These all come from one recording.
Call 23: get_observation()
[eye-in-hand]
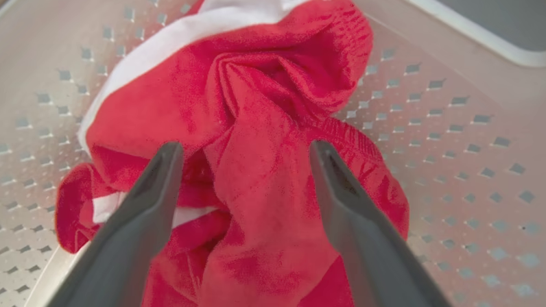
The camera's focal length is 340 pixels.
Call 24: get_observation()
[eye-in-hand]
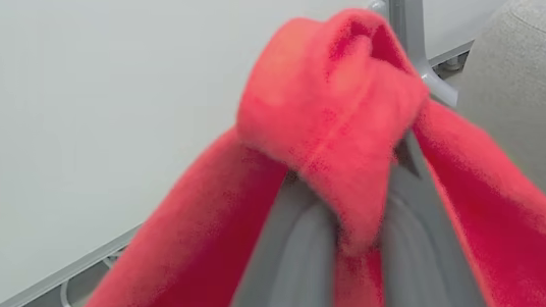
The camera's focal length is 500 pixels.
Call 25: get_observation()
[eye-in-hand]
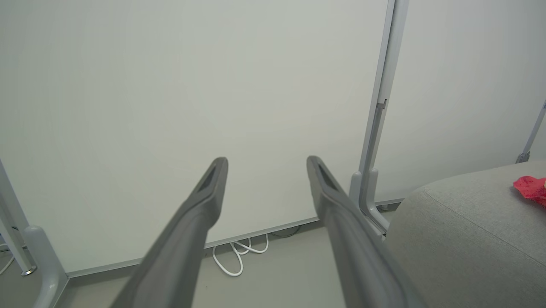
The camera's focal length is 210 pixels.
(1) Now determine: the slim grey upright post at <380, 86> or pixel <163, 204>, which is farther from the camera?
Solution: The slim grey upright post at <380, 86>
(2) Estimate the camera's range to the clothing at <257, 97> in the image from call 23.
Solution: 5.2 inches
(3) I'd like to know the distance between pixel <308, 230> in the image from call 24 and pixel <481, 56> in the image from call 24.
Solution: 19.4 inches
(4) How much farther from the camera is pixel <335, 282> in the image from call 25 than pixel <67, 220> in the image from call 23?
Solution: 17.5 inches
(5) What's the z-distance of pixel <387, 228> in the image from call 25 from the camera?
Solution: 30.1 inches
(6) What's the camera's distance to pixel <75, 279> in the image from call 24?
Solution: 29.9 inches
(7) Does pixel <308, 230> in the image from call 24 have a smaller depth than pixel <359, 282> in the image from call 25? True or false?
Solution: False
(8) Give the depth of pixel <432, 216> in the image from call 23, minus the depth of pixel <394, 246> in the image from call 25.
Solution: -13.4 inches
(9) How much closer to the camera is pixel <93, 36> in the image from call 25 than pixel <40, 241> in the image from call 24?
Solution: 9.8 inches
